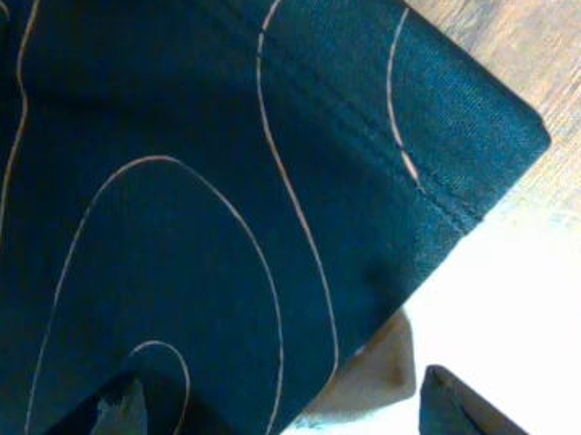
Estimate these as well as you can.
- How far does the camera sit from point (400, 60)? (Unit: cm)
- 8.7 centimeters
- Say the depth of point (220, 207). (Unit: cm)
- 9.0 centimeters
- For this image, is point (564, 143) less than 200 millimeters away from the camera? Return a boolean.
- true
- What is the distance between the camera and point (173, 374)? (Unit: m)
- 0.095 meters
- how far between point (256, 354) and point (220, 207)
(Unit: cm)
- 2.8 centimeters
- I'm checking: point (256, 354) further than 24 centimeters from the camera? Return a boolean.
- false
